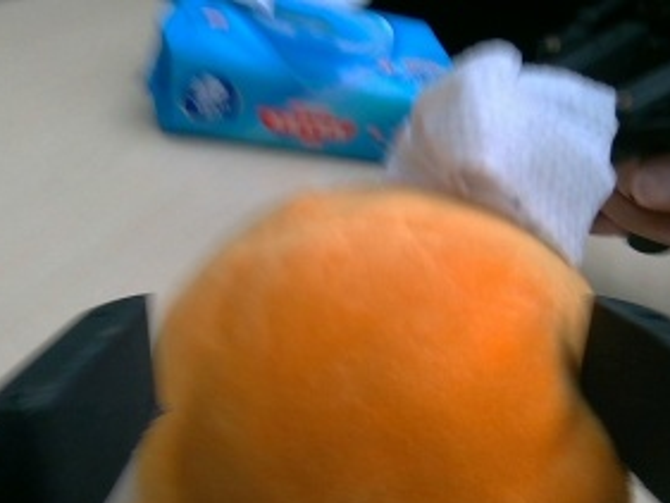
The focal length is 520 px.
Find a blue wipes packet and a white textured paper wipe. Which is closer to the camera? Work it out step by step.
Blue wipes packet: pixel (296, 77), depth ≈ 31.3 cm
White textured paper wipe: pixel (506, 134), depth ≈ 13.3 cm
Compare the depths: 13.3 < 31.3
Closer: white textured paper wipe
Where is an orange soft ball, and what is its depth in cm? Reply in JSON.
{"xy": [377, 437], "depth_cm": 8.7}
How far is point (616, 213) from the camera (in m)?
0.221
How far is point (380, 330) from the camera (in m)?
0.090
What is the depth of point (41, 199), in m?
0.272
